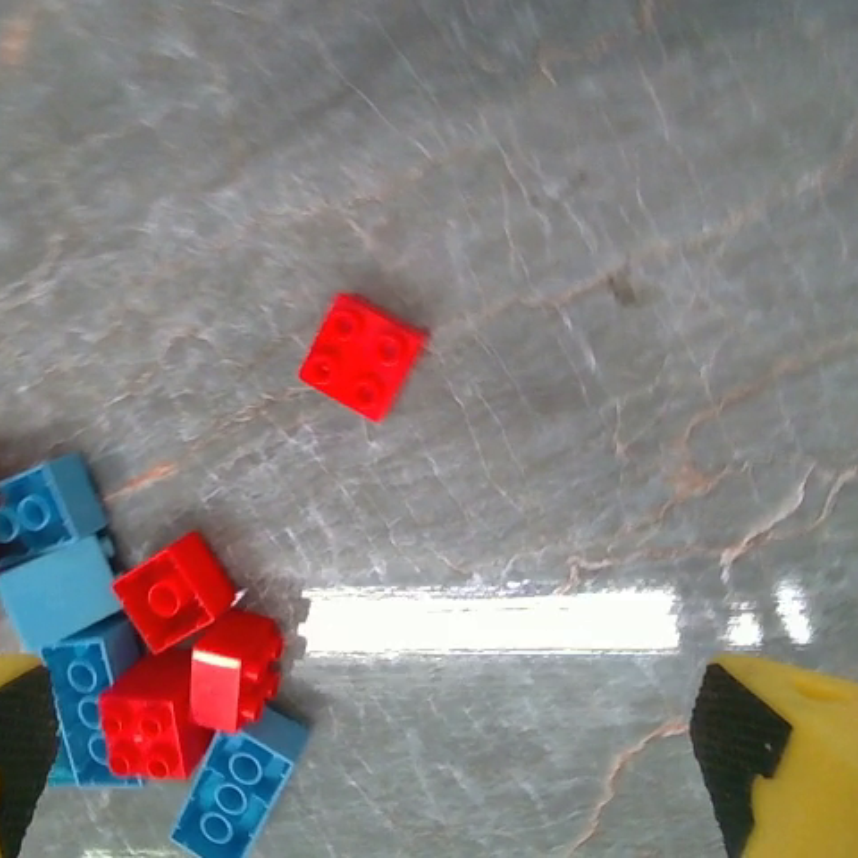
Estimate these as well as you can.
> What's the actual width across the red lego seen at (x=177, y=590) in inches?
Around 1.5 in
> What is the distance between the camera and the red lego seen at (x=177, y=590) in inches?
Around 10.0 in
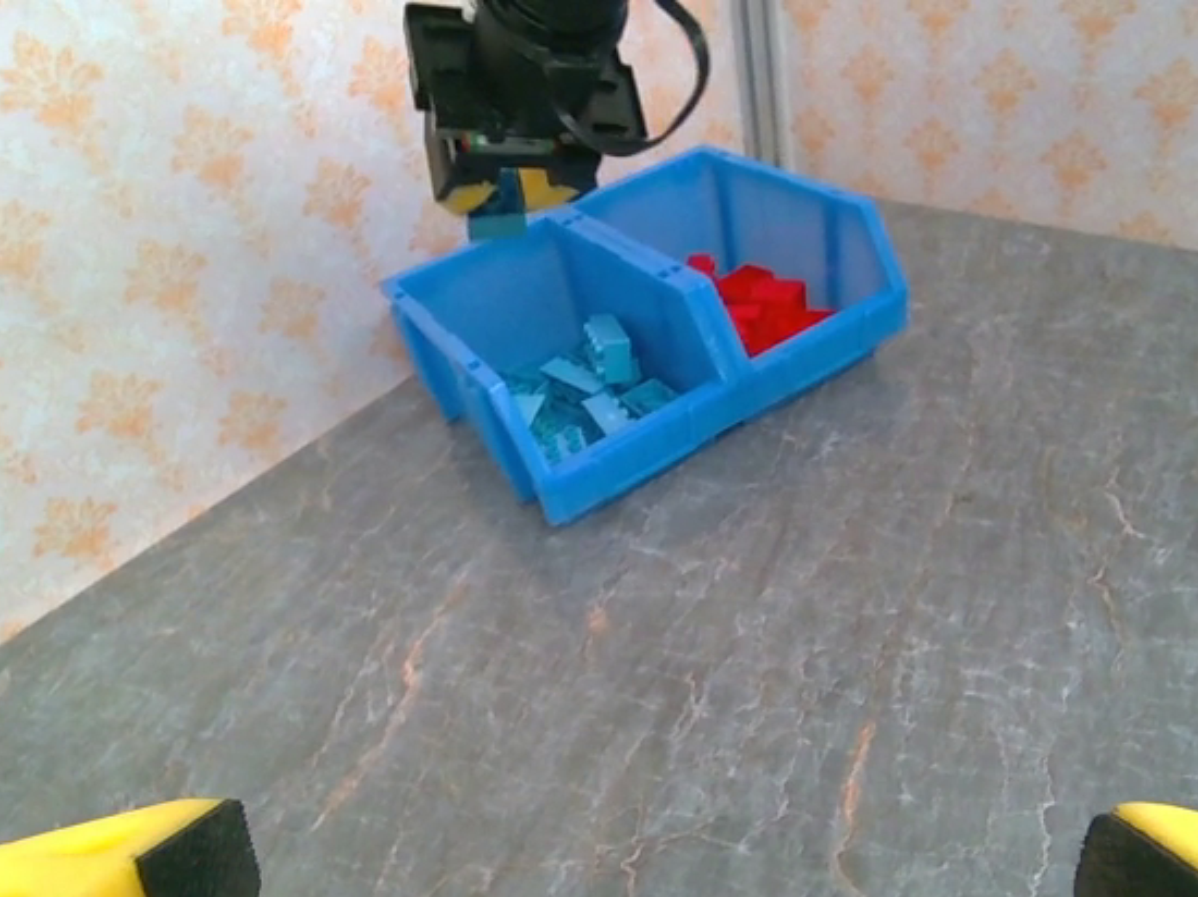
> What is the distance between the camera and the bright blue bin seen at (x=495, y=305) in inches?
Around 26.6 in
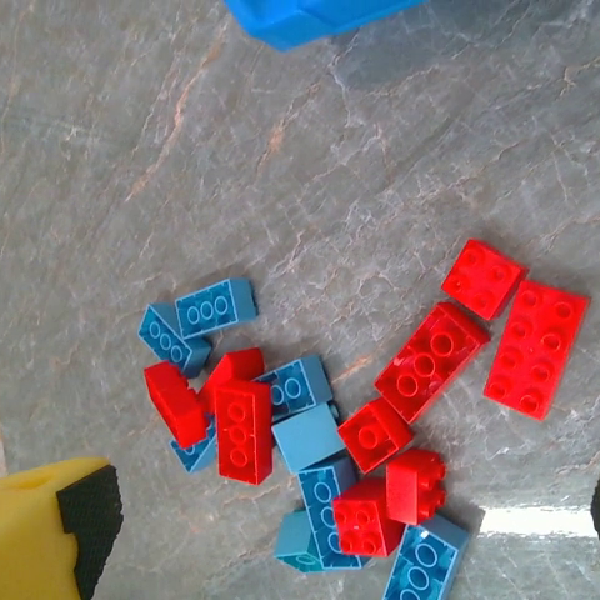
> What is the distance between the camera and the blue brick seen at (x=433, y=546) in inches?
Around 10.6 in
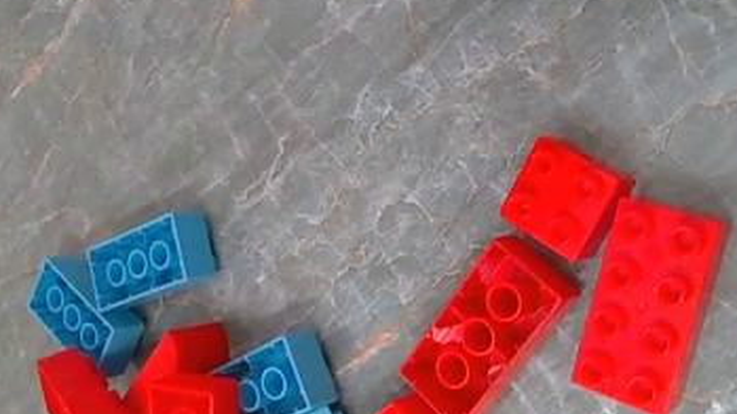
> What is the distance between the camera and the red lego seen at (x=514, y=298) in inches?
Around 11.4 in
